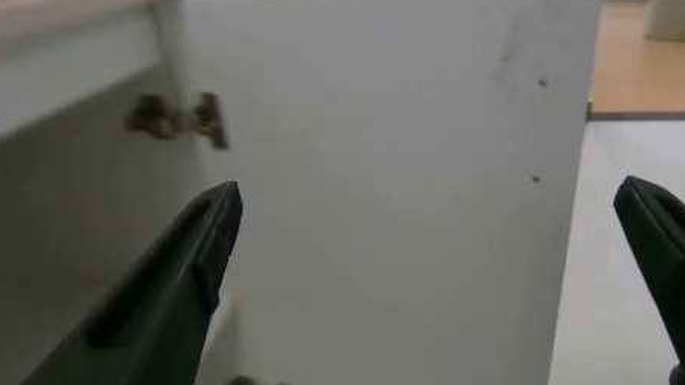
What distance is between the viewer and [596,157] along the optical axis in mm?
1453

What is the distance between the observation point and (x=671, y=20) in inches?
91.19

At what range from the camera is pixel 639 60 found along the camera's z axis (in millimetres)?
2122

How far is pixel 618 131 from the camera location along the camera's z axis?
1.589m

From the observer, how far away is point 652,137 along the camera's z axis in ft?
5.052

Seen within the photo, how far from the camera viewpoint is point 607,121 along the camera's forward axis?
1.644m

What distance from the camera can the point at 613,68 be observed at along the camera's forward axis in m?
2.038

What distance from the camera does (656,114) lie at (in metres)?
1.670
